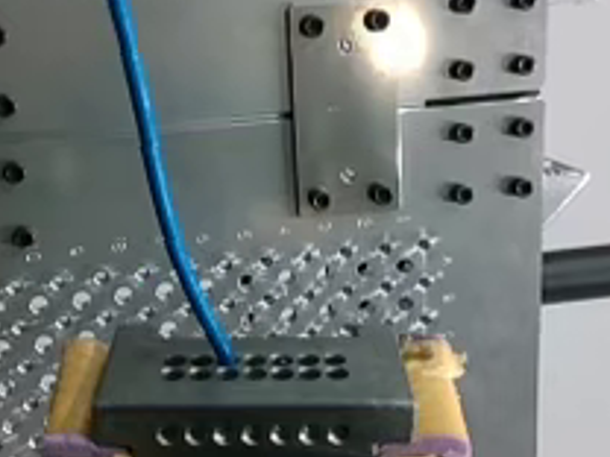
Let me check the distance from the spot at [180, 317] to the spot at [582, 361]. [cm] 23.8 centimetres
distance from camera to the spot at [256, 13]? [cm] 39.9 centimetres
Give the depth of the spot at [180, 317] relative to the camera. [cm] 42.7 centimetres
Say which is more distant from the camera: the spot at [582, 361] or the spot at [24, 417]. the spot at [582, 361]
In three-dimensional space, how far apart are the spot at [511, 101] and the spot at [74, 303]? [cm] 23.2 centimetres
